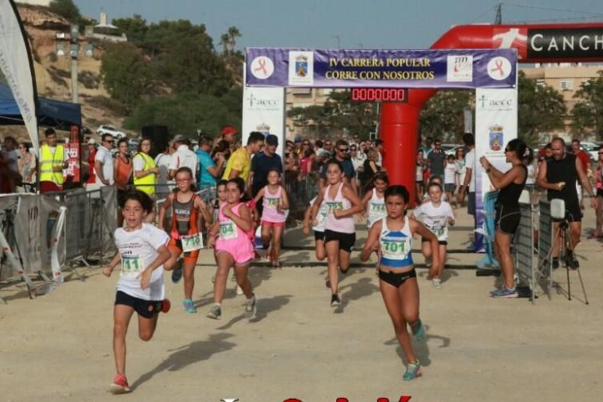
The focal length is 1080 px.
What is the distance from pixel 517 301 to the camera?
12.5 metres

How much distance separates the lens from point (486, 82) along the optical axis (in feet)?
56.3

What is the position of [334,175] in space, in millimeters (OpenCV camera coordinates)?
(378, -293, 12493)

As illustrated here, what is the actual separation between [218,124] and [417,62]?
6271 centimetres

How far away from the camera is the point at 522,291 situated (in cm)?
1281

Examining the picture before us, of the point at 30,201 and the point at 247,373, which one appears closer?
the point at 247,373

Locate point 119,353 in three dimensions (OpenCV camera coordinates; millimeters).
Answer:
(-1320, 1101, 7747)

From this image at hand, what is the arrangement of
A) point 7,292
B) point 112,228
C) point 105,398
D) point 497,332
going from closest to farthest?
1. point 105,398
2. point 497,332
3. point 7,292
4. point 112,228

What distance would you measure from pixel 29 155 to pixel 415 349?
19465mm

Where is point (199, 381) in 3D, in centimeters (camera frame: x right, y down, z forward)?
(-78, 138, 822)

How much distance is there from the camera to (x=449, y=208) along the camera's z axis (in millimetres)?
13634

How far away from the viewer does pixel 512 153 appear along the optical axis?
12584 mm

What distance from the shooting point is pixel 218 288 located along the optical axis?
10.7 metres

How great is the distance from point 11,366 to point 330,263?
4200mm

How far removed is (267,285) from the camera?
44.9 ft

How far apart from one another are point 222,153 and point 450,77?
4201 mm

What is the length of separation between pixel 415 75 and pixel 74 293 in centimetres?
732

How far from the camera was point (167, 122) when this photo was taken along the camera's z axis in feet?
252

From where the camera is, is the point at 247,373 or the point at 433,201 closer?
the point at 247,373

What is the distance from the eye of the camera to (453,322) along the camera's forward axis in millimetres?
11050

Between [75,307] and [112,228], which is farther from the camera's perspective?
[112,228]

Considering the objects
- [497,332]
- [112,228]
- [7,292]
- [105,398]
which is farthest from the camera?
[112,228]

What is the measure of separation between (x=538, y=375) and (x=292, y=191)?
1514 centimetres
